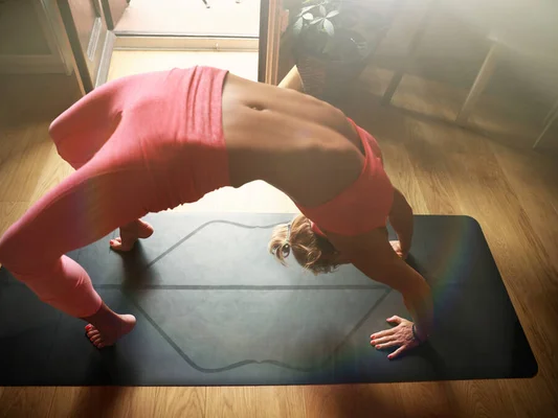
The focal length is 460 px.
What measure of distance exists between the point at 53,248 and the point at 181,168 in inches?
13.2

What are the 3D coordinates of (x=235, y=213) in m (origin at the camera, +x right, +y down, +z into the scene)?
(-0.18, 0.02, 1.87)

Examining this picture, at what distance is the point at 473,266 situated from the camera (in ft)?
5.85

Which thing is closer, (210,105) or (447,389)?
(210,105)

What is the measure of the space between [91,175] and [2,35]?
1771mm

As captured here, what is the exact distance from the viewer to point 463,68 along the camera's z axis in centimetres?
257

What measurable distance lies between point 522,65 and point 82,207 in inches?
96.1

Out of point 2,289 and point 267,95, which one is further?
point 2,289

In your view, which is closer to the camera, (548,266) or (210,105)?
(210,105)

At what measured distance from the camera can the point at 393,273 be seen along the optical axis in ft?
4.07

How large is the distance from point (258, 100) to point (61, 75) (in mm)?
1683

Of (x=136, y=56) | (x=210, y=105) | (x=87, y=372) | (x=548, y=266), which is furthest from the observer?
(x=136, y=56)

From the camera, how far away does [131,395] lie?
1.40m

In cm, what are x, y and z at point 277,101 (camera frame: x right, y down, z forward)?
(0, -25, 108)

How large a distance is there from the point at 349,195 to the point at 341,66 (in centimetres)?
116

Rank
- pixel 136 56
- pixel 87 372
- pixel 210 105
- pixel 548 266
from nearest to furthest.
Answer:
pixel 210 105 → pixel 87 372 → pixel 548 266 → pixel 136 56

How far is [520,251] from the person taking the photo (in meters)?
1.86

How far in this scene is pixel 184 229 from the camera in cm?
179

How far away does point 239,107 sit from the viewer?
1.02 m

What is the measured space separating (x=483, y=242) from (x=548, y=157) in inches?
28.2

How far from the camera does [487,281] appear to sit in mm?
1746

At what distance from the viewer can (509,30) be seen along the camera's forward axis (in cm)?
200

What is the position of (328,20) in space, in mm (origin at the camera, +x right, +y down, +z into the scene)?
(196, -755, 1830)
